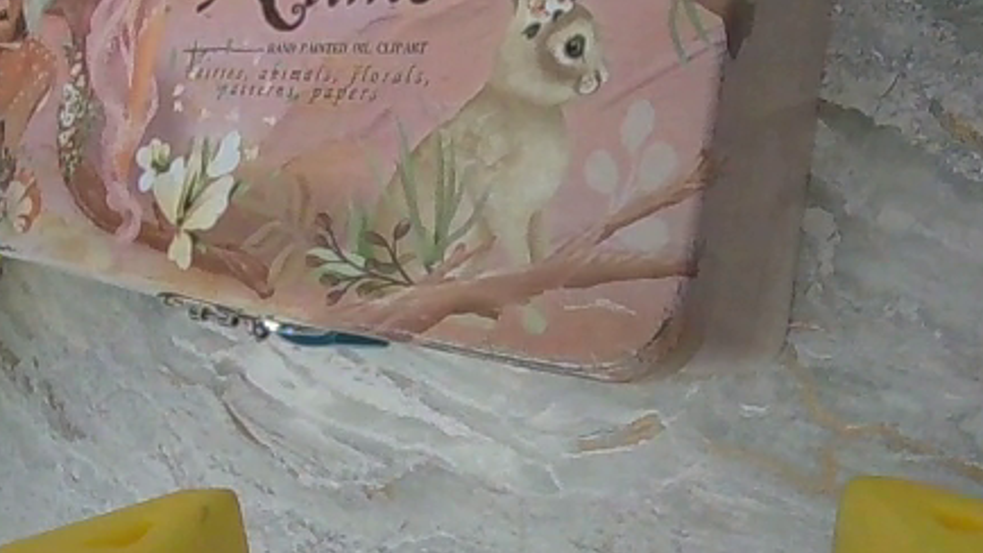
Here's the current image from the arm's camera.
The gripper tips — how far from the pink illustrated box at <395, 3>? Round it.
12 centimetres
